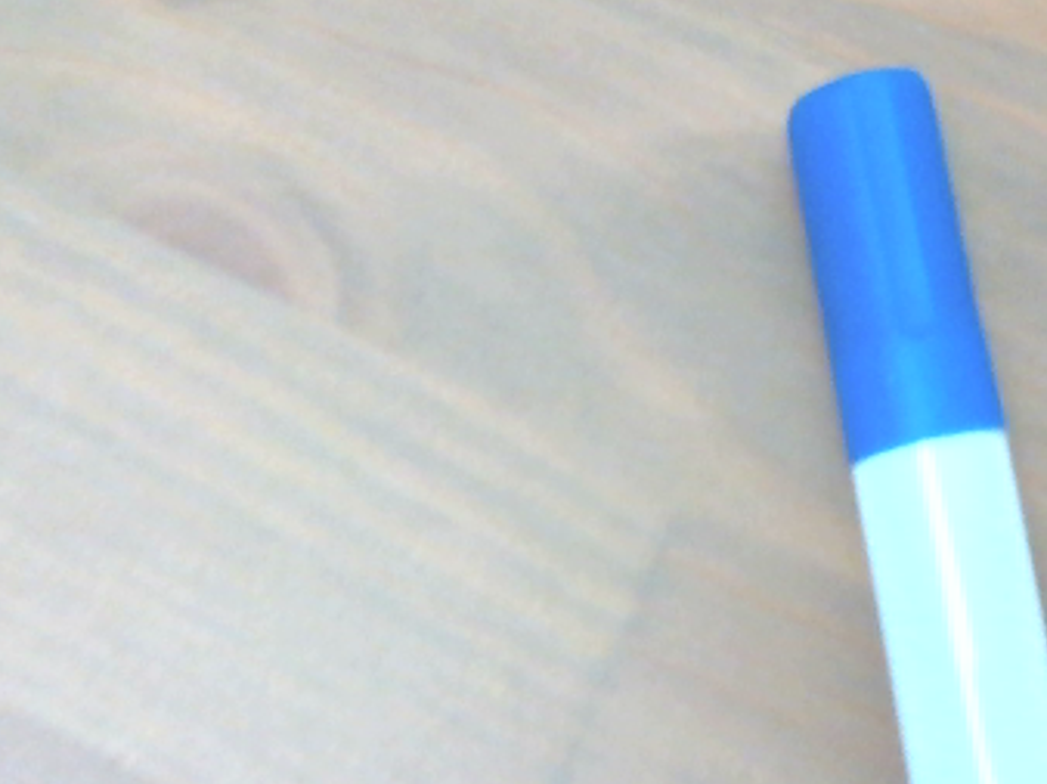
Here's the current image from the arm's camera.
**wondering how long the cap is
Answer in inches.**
1.4

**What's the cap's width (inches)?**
0.6

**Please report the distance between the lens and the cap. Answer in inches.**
6.9

